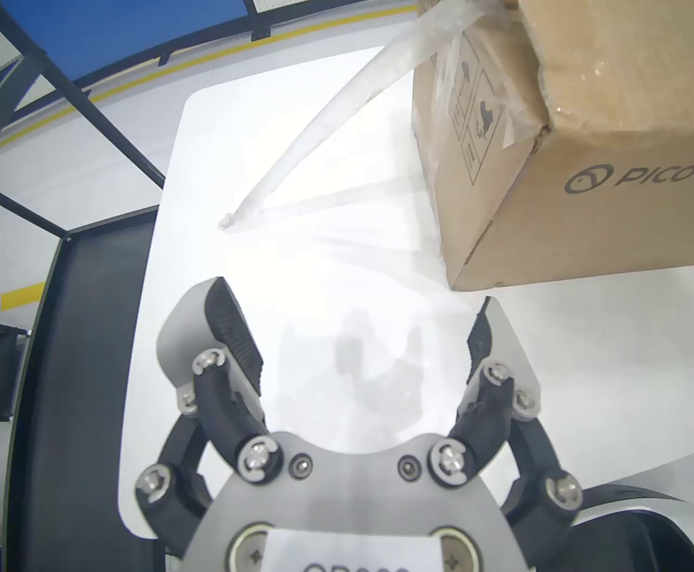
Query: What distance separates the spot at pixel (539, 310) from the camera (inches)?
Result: I'd estimate 8.6 in.
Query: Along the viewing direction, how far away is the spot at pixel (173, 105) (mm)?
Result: 1533 mm.
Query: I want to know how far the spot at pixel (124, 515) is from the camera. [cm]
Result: The spot at pixel (124, 515) sits about 19.9 cm away.
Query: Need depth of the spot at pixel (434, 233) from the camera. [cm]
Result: I'd estimate 26.2 cm.
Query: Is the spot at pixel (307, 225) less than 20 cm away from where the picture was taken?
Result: no
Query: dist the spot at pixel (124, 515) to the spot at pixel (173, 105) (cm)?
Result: Somewhere around 210.1 cm.
